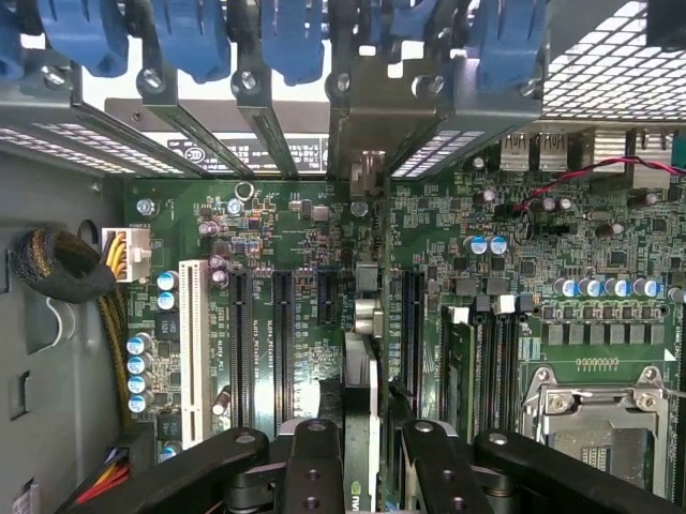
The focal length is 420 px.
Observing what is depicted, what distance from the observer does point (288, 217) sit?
0.200 meters

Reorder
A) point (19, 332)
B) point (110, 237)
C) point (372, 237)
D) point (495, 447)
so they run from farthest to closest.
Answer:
point (372, 237) → point (110, 237) → point (19, 332) → point (495, 447)

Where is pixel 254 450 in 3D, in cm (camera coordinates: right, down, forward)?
(-2.0, 4.2, 9.4)

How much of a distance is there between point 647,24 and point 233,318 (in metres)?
0.176

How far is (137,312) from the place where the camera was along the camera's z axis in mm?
197

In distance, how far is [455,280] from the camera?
203 millimetres

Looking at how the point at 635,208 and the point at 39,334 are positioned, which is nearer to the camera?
the point at 39,334

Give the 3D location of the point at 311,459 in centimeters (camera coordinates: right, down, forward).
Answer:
(-0.7, 4.2, 9.0)

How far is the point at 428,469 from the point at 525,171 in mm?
149

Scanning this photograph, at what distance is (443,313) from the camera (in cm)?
20.3

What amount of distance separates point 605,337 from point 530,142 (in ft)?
0.339

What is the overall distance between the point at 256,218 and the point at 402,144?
0.309 feet

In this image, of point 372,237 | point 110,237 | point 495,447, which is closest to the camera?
point 495,447

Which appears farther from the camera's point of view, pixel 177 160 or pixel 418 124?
pixel 177 160

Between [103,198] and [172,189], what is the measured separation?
30 millimetres

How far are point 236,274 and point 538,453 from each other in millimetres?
143

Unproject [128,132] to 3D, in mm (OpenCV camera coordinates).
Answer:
(-59, -36, 116)

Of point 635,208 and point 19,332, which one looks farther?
point 635,208

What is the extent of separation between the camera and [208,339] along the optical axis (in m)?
0.197

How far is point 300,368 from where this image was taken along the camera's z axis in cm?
20.3

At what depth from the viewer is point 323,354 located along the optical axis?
0.665 ft

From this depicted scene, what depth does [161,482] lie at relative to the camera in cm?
8.1

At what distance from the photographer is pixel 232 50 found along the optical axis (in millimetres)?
85
